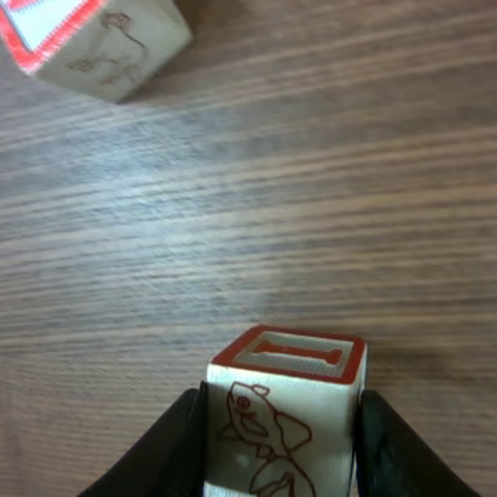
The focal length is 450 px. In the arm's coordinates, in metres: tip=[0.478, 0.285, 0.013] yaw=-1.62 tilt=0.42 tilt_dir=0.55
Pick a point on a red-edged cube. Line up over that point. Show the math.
Red-edged cube: pixel (287, 376)
Going straight down, the gripper lands at: (282, 411)
Offset right in the picture ≈ 0.003 m
Offset up in the picture ≈ 0.011 m
Picture right, in the arm's axes = (cos(yaw), sin(yaw)) = (cos(-1.62), sin(-1.62)) = (-0.049, -0.999)
Picture up, in the arm's axes = (-sin(yaw), cos(yaw)) = (0.999, -0.049)
Move = offset right * picture right + offset up * picture up = 0.003 * (-0.049, -0.999) + 0.011 * (0.999, -0.049) = (0.011, -0.004) m
New position = tip + move = (0.478, 0.285) + (0.011, -0.004) = (0.489, 0.281) m
Length of the move = sqrt(0.011^2 + (-0.004)^2) = 0.012 m
Lined up already (within 0.02 m)? 0.012 < 0.02, so yes
